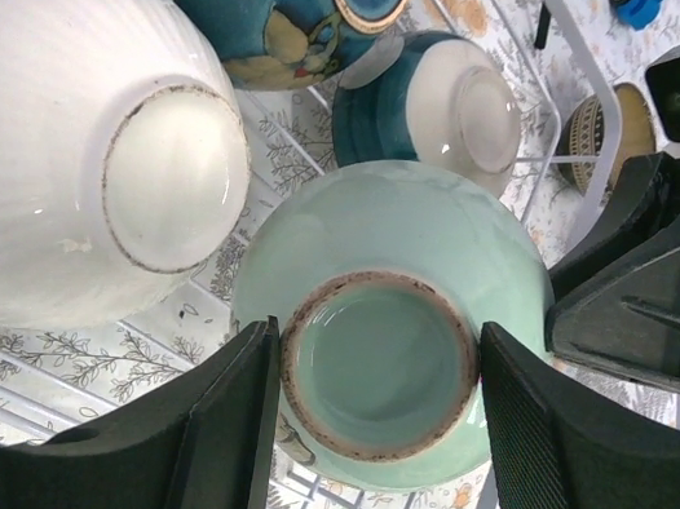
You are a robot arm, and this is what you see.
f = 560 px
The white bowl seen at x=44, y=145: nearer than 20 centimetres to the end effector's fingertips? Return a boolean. True
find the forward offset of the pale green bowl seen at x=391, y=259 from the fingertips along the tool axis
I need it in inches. 0.5 inches
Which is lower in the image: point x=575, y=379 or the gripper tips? Point x=575, y=379
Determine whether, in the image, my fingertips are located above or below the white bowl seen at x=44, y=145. Below
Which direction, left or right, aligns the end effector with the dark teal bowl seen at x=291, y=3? Left
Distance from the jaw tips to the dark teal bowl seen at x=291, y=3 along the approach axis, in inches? 4.3 inches
